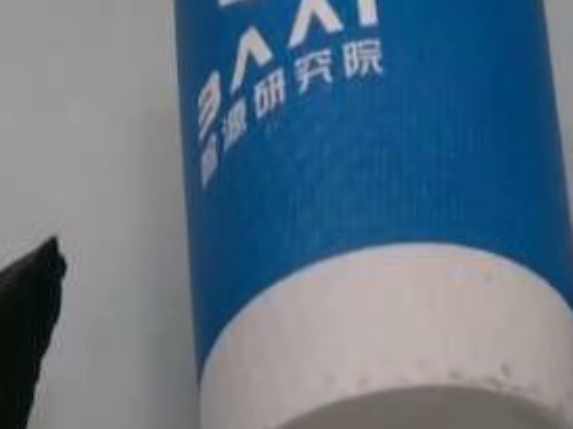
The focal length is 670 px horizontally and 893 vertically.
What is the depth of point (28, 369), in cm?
10.4
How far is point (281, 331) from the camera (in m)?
0.088
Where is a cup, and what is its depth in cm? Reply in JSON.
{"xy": [377, 149], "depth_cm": 9.0}
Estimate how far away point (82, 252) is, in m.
0.166
